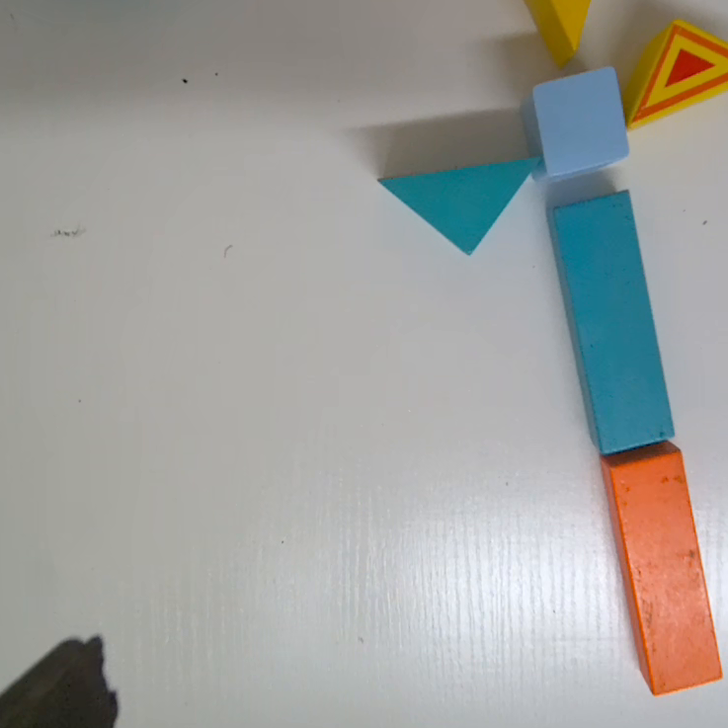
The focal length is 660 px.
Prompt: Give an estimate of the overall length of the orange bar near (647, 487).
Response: 92 mm

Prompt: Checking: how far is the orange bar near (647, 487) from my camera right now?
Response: 253 mm

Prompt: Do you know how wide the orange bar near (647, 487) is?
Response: 29 mm

